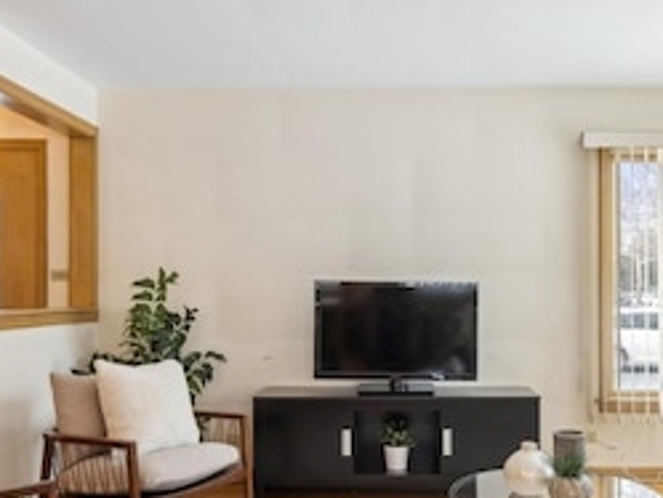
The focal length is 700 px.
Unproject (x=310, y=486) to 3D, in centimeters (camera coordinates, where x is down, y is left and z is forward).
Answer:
(137, 10, 396)

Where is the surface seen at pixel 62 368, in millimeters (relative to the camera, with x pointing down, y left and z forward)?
(690, 1478, 4075)

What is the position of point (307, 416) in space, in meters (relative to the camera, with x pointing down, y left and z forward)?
(0.97, 0.12, 3.98)

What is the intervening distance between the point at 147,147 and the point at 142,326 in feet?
3.78

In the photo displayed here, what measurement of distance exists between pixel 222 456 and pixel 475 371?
1.64m

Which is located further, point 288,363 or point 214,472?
point 288,363

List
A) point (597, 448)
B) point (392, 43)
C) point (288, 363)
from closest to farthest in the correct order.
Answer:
point (597, 448), point (392, 43), point (288, 363)

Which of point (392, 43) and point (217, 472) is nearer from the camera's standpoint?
point (217, 472)

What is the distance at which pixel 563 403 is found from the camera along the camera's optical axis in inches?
166

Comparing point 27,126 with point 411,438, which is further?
point 27,126

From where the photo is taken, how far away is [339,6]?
10.6 ft

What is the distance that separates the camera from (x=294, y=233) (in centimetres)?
448

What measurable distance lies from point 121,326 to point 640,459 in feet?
11.0

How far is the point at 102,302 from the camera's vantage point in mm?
4541

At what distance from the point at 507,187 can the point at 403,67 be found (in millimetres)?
988

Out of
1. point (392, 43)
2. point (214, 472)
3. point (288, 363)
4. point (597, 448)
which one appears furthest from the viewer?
point (288, 363)

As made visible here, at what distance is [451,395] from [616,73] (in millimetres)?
2106

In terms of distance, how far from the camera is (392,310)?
4.17 meters

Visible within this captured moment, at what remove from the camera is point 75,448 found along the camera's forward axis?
318 cm

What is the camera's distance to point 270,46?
378 centimetres

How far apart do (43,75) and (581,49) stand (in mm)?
2839

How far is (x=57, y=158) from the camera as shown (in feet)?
15.4

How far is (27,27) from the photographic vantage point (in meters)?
3.61
